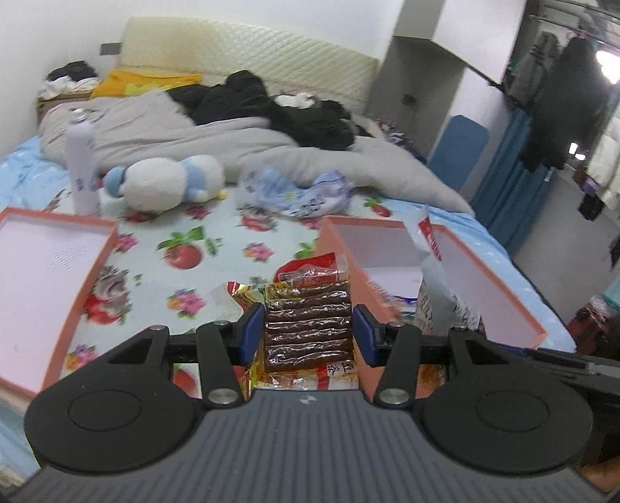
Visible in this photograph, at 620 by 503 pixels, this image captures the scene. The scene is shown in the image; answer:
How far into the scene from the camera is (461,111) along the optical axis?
1751mm

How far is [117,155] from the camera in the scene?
0.587 m

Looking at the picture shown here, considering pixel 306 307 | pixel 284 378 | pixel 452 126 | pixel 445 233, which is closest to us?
pixel 284 378

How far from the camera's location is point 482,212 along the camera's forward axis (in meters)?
2.300

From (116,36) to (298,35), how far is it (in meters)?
1.317

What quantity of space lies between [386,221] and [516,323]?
0.326 metres

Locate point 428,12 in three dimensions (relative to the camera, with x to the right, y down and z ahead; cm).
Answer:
(78.9, -153.0, 133.7)

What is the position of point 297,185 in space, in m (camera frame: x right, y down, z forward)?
(-0.032, -0.158, 0.785)

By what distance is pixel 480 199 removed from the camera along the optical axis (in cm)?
231.1

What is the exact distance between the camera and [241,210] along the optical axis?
642 millimetres

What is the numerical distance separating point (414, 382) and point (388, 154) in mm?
1165

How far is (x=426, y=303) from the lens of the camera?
154 mm

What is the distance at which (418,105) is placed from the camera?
202.9cm

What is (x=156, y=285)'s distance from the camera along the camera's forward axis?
0.407 meters

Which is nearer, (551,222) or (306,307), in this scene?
(306,307)

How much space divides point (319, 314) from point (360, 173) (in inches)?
30.28

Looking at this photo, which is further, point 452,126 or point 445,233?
point 452,126
